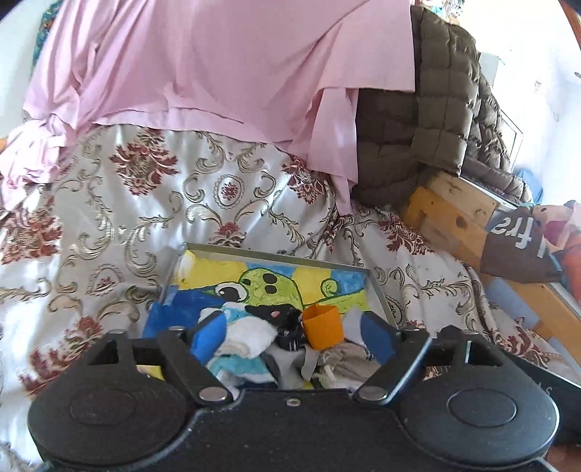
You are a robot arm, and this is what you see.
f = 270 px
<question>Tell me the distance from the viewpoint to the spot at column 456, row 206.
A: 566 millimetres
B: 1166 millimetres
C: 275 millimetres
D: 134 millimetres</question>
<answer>A</answer>
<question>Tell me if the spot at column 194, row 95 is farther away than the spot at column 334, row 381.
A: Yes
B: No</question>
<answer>A</answer>
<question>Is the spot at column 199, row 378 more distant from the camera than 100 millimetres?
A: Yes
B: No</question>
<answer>B</answer>
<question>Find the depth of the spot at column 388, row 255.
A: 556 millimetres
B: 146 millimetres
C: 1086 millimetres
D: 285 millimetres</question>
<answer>A</answer>
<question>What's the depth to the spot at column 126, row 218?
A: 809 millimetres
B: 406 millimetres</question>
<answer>B</answer>
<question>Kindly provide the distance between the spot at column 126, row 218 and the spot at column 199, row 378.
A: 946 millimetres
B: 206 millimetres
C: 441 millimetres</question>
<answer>C</answer>
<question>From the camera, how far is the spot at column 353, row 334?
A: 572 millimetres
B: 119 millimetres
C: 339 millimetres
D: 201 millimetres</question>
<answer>C</answer>
